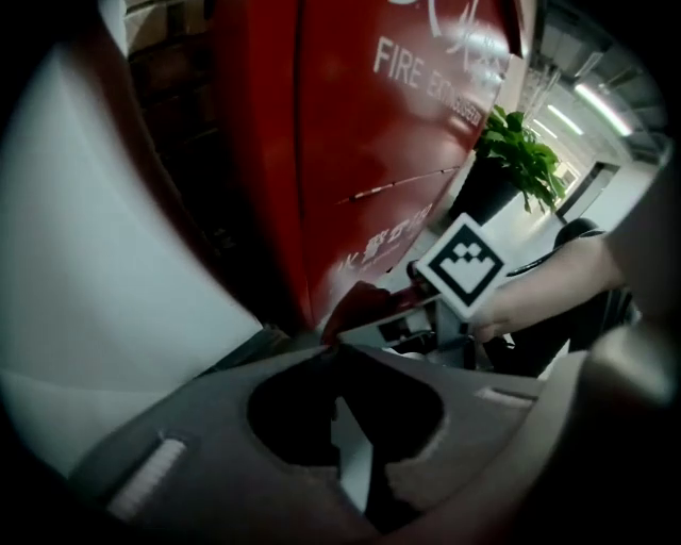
Depth comparison between the point at (x=360, y=210) and the point at (x=392, y=136): which is farther?
the point at (x=360, y=210)
Depth comparison between the point at (x=327, y=174) and the point at (x=300, y=287): which is farther?
the point at (x=300, y=287)
Depth comparison between the point at (x=329, y=258) and the point at (x=268, y=188): which is farther?
the point at (x=329, y=258)
How far is the point at (x=293, y=237) from me, looking through this camera?
0.102 m
Determine the distance from the point at (x=329, y=258) to the point at (x=268, y=188).
0.098 m
Based on this photo, what's the distance between the point at (x=360, y=210) and the point at (x=392, y=136)?
0.061 m
